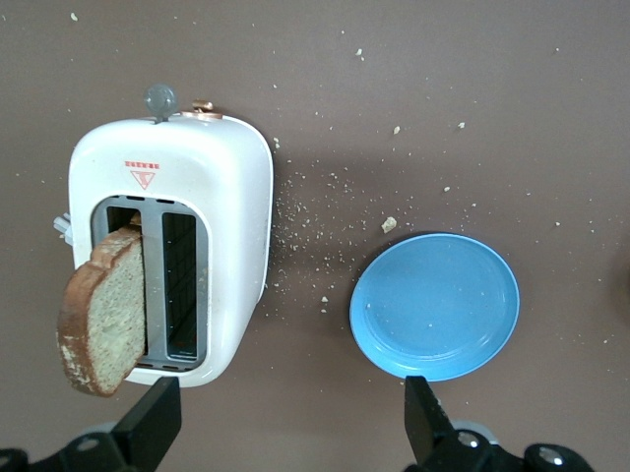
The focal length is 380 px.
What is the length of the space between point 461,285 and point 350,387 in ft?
0.67

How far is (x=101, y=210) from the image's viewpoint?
278 mm

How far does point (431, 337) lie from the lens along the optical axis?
1.582ft

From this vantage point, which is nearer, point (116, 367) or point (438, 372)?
point (116, 367)

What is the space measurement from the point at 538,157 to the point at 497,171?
45 mm

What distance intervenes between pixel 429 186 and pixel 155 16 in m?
0.33

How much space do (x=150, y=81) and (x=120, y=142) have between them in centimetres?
17.3

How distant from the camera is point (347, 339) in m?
0.49

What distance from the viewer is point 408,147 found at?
1.348ft

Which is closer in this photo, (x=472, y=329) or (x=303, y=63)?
(x=303, y=63)

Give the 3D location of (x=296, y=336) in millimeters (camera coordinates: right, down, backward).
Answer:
(-28, 125, -495)

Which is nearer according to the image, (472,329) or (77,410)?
(472,329)

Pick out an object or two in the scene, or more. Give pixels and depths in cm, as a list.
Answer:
- white toaster [212, 197]: 27.0 cm

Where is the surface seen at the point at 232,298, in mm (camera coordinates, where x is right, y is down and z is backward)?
(-68, 46, -303)

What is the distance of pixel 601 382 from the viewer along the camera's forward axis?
50.5cm

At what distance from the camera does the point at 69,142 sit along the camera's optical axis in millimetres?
418

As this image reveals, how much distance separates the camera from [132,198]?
0.27 meters

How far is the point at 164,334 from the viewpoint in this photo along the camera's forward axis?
314 millimetres
